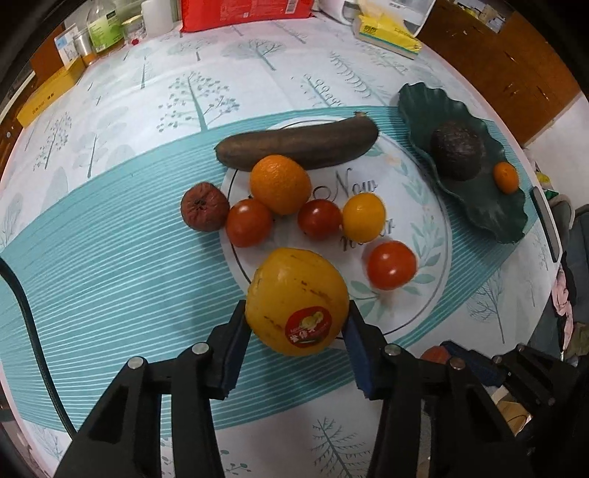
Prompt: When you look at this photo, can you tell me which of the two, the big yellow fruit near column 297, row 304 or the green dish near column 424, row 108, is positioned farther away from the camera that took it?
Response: I think the green dish.

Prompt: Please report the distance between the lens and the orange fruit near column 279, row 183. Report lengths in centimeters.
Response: Its depth is about 12.7 centimeters.

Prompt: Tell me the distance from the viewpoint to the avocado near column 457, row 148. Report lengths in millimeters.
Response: About 146 millimeters.

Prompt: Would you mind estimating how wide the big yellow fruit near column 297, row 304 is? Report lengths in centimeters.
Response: Something like 4.5 centimeters.

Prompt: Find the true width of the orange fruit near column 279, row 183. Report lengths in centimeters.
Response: Approximately 3.8 centimeters.

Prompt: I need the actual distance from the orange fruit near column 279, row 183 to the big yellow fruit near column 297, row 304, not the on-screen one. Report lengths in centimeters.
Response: 7.3 centimeters

